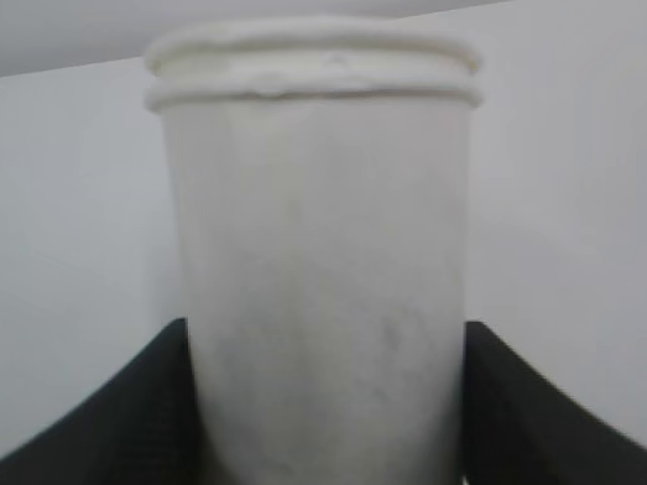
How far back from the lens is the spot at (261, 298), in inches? 3.4
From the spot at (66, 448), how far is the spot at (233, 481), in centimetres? 2.8
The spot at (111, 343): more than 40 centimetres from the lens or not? no
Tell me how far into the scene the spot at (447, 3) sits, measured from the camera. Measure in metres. 0.393
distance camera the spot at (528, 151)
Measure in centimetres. 24.5
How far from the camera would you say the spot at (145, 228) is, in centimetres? 21.6
